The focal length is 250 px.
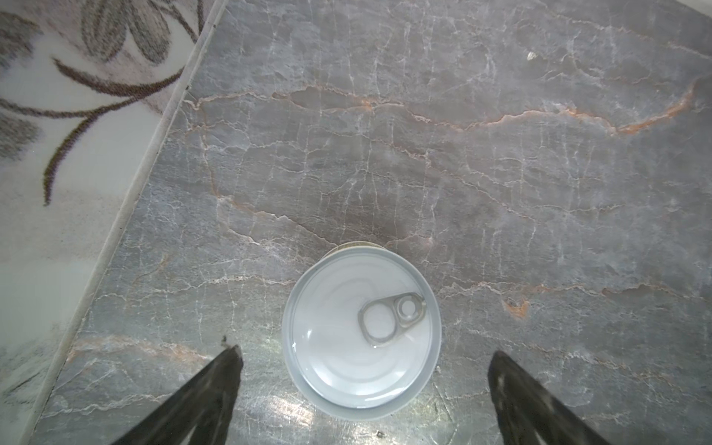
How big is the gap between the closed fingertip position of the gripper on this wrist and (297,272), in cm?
9.7

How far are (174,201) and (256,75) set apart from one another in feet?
0.341

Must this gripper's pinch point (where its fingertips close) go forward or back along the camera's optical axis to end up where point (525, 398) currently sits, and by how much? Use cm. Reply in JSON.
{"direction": "back", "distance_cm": 2.1}

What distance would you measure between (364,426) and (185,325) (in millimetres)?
141

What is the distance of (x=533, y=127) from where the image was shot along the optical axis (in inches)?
7.62

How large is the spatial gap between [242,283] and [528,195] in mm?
220

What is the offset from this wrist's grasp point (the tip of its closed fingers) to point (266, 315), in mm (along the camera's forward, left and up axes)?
(80, 68, -12)

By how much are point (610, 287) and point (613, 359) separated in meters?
0.050

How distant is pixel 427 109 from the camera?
190 millimetres

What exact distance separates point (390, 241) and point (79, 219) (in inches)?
9.18

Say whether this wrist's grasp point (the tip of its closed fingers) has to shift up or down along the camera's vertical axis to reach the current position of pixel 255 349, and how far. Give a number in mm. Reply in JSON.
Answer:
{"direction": "down", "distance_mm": 33}

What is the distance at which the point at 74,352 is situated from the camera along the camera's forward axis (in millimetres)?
167

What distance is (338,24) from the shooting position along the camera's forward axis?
0.190 meters

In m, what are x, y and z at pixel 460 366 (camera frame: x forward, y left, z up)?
(0.180, -0.070, -0.099)

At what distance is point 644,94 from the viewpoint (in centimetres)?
20.1

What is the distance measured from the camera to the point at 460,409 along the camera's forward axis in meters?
0.178

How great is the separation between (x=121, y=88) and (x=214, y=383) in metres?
0.216

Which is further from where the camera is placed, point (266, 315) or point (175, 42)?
point (175, 42)

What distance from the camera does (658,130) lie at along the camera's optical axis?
0.655 ft

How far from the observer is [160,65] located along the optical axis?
0.662ft

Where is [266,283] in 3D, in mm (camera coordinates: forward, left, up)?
(176, 69, -42)

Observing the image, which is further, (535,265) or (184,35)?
(184,35)

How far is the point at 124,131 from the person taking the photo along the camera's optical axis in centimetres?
19.3

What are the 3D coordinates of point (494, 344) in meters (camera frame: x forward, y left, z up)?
(0.182, -0.096, -0.085)
